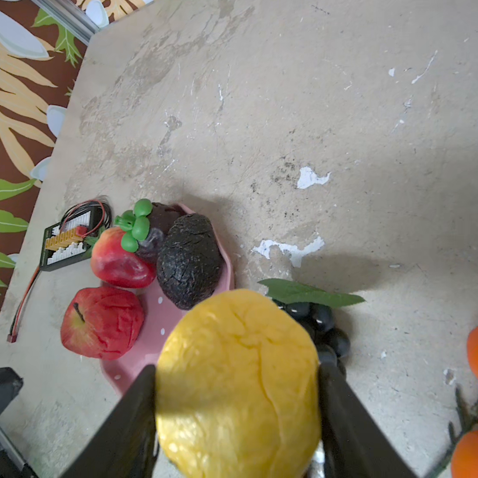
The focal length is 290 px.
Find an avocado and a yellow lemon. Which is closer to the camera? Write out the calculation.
Avocado: at (189, 261), depth ≈ 24.8 cm
Yellow lemon: at (239, 422), depth ≈ 7.6 cm
Compare the depths: 7.6 < 24.8
Closer: yellow lemon
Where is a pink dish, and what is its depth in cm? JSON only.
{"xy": [163, 313], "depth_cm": 31.6}
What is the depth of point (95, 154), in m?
0.507
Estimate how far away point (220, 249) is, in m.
0.277
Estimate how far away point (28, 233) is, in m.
0.565
